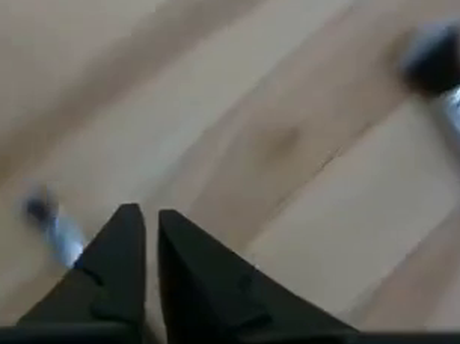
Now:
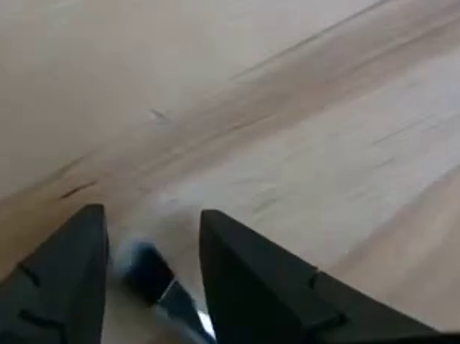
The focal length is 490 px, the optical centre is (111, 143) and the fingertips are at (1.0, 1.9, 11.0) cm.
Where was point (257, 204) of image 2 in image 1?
[106, 154]
